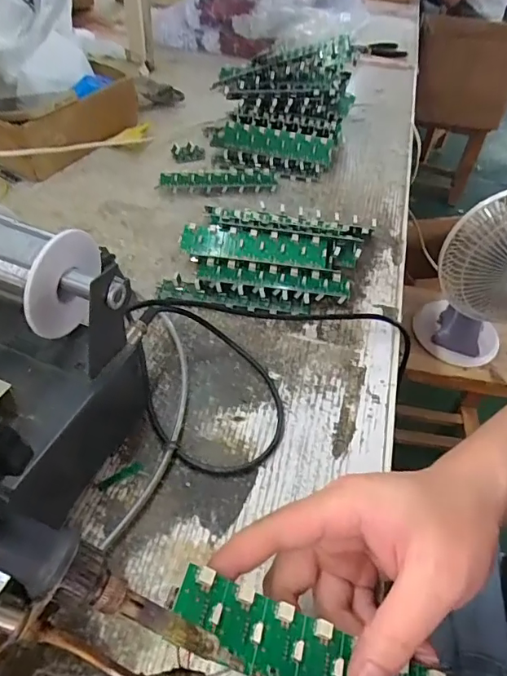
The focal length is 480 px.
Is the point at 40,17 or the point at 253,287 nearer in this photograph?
the point at 253,287

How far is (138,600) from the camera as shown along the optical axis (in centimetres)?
17.6

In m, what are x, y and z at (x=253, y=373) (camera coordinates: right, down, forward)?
(0.000, 0.028, 0.381)

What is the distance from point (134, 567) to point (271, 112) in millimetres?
514

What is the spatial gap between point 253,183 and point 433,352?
461 mm

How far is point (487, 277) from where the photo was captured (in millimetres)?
651

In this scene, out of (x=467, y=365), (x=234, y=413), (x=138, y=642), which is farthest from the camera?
(x=467, y=365)

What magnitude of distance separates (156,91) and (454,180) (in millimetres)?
1258

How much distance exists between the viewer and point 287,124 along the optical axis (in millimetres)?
577

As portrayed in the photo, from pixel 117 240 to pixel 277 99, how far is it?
0.870ft

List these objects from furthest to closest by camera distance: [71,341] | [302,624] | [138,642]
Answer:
[71,341], [138,642], [302,624]

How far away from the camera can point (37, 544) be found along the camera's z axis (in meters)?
0.161

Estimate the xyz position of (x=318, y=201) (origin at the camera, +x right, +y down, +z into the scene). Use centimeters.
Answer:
(7.6, -16.2, 55.9)

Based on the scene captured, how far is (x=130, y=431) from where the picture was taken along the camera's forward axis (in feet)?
1.125

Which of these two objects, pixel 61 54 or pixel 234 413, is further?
pixel 61 54

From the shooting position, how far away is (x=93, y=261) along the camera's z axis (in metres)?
0.289

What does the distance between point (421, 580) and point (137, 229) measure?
41.3 cm

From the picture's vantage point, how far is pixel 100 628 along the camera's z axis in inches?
10.26

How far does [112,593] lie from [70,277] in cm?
17.2

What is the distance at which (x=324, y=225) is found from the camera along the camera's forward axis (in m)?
0.466

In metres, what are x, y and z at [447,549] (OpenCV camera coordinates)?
(0.088, 0.096, 0.222)

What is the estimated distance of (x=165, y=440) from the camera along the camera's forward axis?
13.26 inches

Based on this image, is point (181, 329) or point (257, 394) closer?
point (257, 394)
